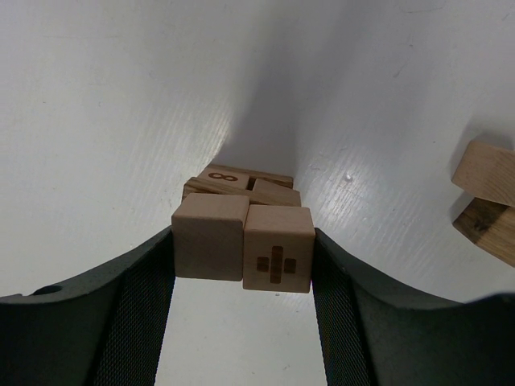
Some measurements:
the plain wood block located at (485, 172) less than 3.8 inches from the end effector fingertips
no
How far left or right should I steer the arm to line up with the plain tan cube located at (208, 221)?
0.5 inches left
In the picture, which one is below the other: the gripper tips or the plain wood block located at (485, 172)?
the gripper tips
